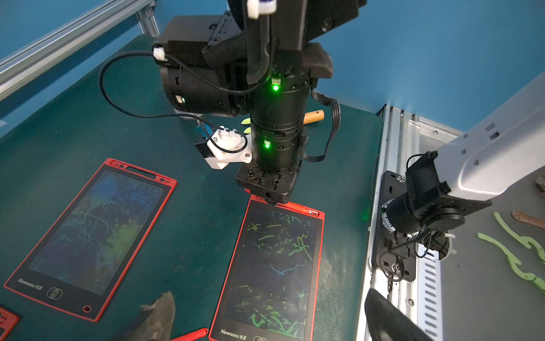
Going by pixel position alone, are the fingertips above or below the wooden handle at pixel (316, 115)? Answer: below
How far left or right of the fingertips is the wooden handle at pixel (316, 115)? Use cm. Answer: right by 11.1
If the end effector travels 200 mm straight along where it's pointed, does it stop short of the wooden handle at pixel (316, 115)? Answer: yes
